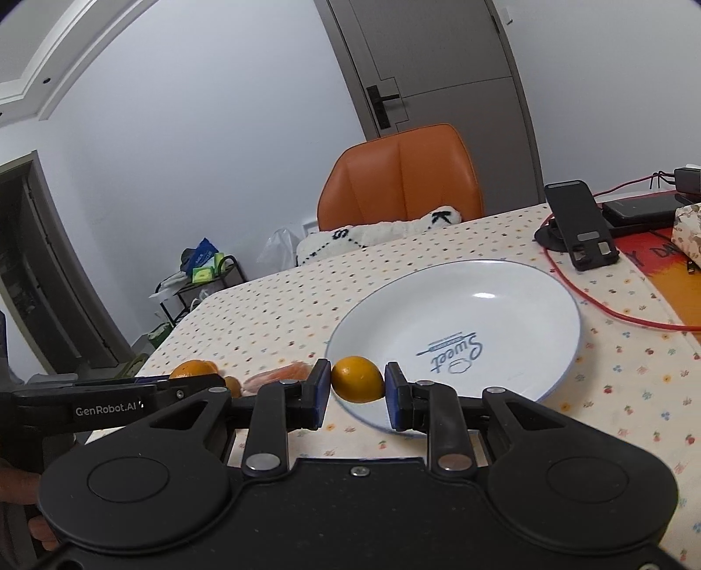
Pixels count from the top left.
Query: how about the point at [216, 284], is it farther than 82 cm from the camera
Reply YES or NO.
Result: YES
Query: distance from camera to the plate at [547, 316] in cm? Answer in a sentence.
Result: The plate at [547, 316] sits about 23.4 cm away.
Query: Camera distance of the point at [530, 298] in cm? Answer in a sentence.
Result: It's roughly 25.9 cm from the lens.
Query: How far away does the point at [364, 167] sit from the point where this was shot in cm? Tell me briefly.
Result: Roughly 85.9 cm from the viewpoint.
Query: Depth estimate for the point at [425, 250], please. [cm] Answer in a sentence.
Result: It's 47.6 cm away.
